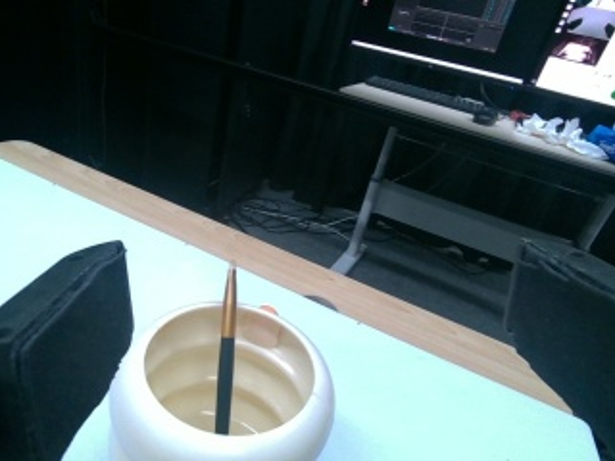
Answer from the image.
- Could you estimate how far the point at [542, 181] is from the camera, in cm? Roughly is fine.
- The camera is 171 cm from the point at [542, 181].
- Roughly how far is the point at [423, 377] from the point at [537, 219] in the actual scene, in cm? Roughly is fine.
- Around 164 cm, point to point.
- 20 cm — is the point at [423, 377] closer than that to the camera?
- No.
